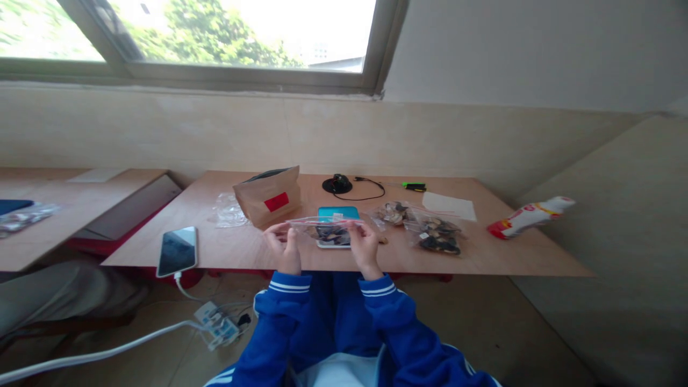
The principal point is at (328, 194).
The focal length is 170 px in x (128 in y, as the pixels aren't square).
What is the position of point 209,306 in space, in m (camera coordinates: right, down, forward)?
(-0.541, 0.680, 0.782)

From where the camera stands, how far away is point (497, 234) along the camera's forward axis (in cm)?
50.9

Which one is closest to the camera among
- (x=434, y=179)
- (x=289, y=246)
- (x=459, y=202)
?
(x=289, y=246)

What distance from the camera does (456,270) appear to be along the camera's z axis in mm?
431

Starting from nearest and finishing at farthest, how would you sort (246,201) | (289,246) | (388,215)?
1. (289,246)
2. (246,201)
3. (388,215)

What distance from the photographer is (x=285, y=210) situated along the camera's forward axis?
0.55 metres

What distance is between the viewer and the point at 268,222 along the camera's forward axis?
20.76 inches

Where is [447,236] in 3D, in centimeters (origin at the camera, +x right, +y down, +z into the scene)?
(32.6, 15.3, 47.1)

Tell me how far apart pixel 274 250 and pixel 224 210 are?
1.214 feet

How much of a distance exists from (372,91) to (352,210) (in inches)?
19.25

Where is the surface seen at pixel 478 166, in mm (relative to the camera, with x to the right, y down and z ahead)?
(634, -161, 726)

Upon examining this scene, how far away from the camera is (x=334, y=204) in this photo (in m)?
0.62

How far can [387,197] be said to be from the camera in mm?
661

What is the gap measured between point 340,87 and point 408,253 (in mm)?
660

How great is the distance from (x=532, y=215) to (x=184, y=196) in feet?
3.47

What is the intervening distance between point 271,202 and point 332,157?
373 mm

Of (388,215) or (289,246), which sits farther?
(388,215)

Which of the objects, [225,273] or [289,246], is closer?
[289,246]

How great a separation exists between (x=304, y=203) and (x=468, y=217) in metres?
0.57

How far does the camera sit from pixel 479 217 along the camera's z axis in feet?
1.93

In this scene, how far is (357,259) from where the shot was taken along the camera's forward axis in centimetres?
32.0

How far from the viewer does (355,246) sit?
1.088ft
